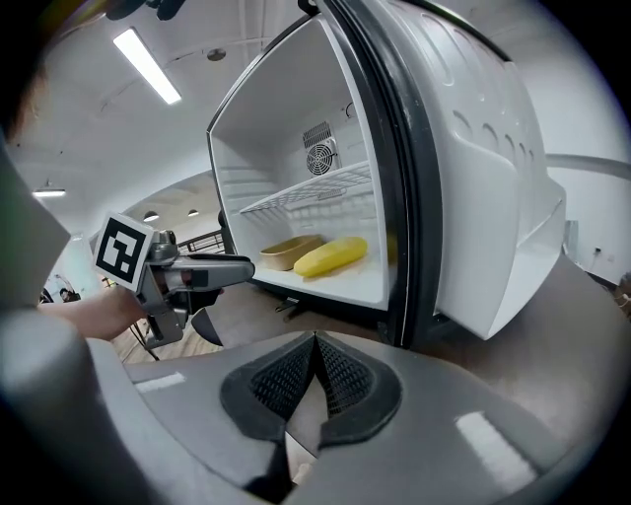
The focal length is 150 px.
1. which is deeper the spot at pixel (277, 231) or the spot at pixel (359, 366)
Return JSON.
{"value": "spot at pixel (277, 231)"}
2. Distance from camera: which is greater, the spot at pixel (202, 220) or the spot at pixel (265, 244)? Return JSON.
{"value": "spot at pixel (202, 220)"}
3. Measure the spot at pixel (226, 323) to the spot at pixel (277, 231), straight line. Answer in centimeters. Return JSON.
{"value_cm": 30.7}
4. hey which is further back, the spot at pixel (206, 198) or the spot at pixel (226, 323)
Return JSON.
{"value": "spot at pixel (206, 198)"}
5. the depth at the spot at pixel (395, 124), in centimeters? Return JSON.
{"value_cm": 7.2}
